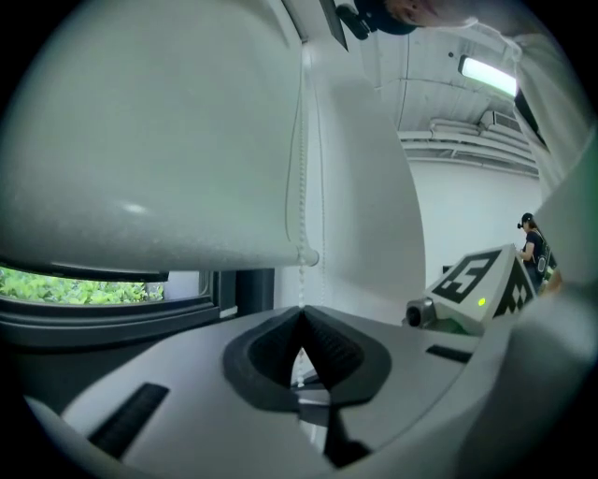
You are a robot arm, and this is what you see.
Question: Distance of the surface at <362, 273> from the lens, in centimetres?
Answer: Roughly 18.6cm.

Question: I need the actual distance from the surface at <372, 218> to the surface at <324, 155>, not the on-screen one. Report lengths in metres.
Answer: Roughly 0.147m.

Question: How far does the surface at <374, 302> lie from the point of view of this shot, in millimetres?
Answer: Roughly 172mm.

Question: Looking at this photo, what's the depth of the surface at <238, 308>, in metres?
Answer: Roughly 0.205m.

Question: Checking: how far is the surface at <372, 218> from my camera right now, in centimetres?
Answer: Roughly 19.1cm.

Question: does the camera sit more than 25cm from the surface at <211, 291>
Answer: Nope.

